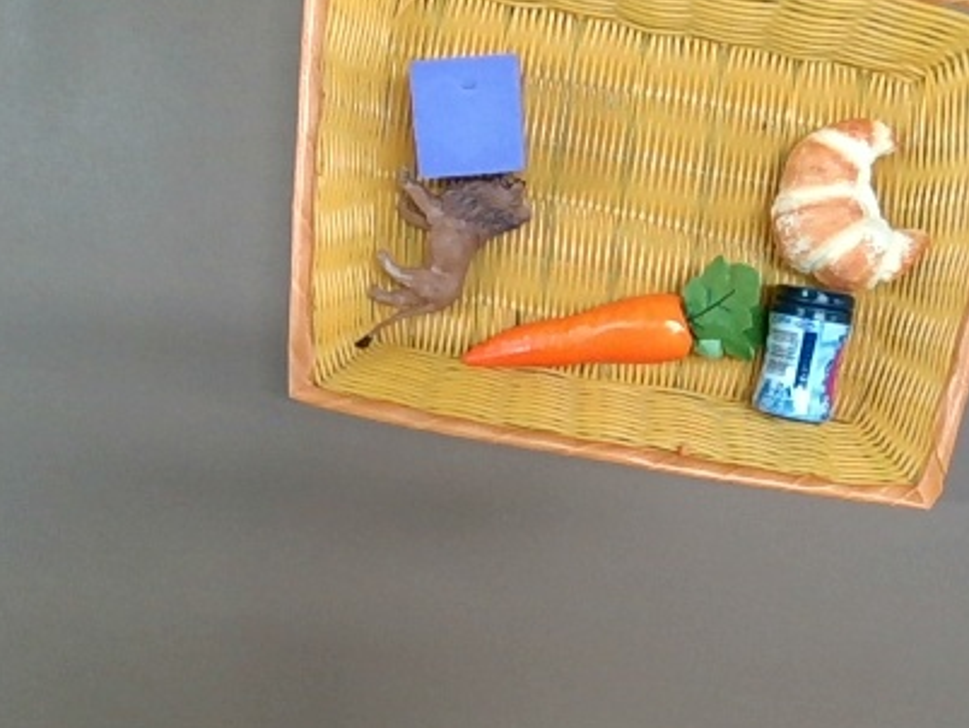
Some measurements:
**how big is the small dark can lengthwise**
76mm.

**I'm curious how wide the small dark can is.**
44mm.

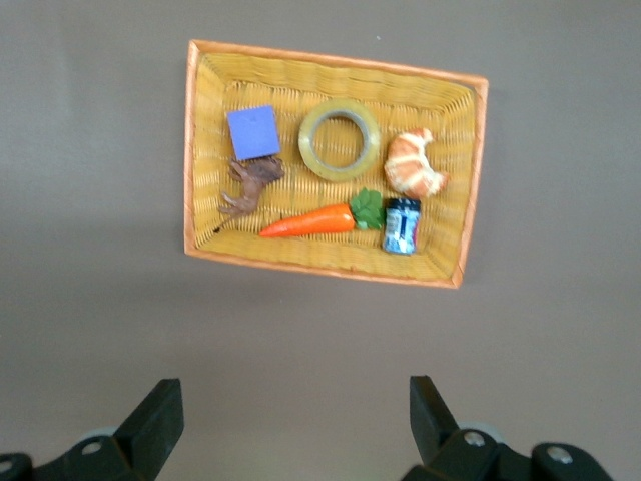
**I'm curious how wide the brown basket is.**
396mm.

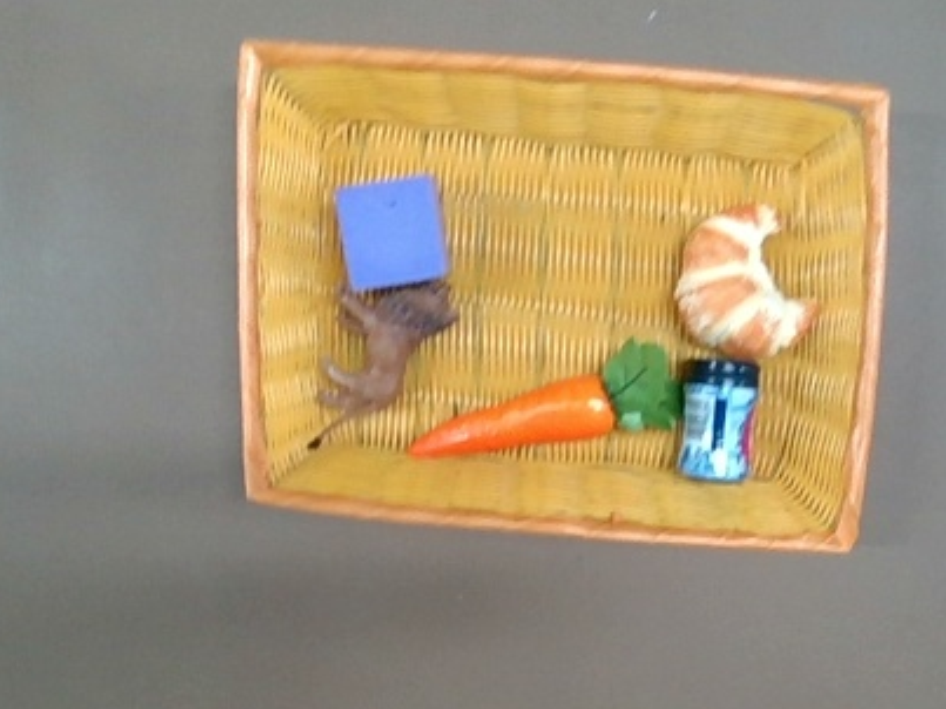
**I'm curious how wide the basket is.**
395mm.

